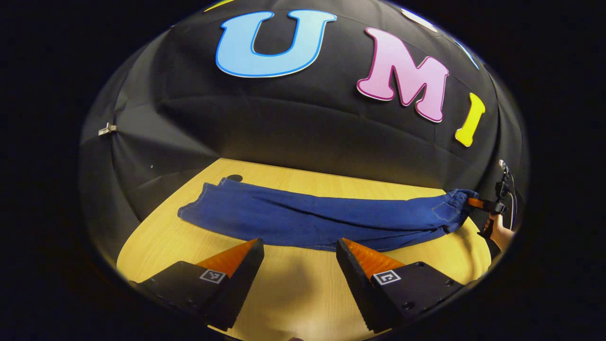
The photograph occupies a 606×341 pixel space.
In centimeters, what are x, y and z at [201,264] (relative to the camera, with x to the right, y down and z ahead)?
(-7.8, 8.0, 7.7)

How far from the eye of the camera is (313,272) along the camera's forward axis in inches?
8.44

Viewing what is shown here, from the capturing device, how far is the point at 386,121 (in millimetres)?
361

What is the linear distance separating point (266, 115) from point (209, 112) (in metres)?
0.205

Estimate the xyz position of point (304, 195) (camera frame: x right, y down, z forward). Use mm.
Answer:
(6, 71, 427)

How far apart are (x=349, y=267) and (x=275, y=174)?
0.455 m

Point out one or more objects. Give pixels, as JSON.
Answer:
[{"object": "wooden table", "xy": [293, 293]}]

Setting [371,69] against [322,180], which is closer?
[371,69]

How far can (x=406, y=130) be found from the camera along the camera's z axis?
1.204 feet

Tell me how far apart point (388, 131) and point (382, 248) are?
1.185 ft

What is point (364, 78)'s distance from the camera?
286 millimetres

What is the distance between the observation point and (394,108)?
1.072 feet

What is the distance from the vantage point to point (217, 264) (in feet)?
0.270

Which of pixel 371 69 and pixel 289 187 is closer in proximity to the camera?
pixel 371 69

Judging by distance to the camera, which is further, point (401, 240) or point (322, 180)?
point (322, 180)

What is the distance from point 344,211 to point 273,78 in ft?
1.413

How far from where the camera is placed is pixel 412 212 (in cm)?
37.4

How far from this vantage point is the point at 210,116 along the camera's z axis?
0.398 meters
